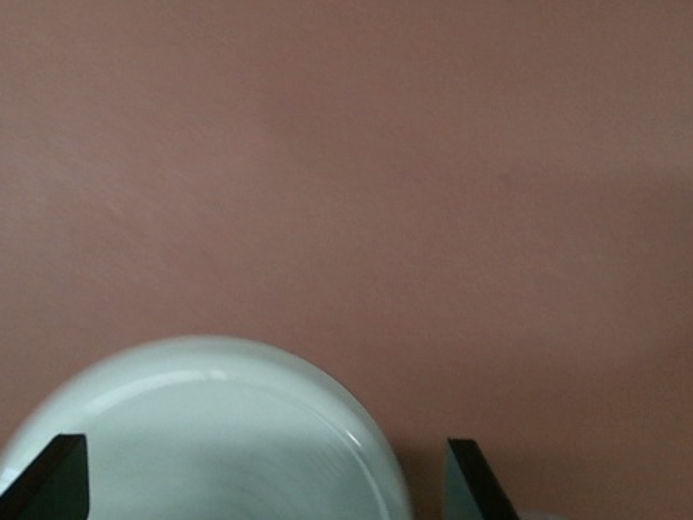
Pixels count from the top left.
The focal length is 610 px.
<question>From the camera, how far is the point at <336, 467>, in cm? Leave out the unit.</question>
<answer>26.4</answer>
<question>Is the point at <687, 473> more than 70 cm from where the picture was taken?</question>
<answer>no</answer>
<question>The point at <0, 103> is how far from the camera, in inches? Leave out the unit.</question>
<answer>10.0</answer>
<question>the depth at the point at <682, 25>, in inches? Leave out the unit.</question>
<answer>13.2</answer>
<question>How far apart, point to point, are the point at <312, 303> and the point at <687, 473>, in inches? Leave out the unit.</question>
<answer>8.0</answer>
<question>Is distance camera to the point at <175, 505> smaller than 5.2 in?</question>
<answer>no</answer>
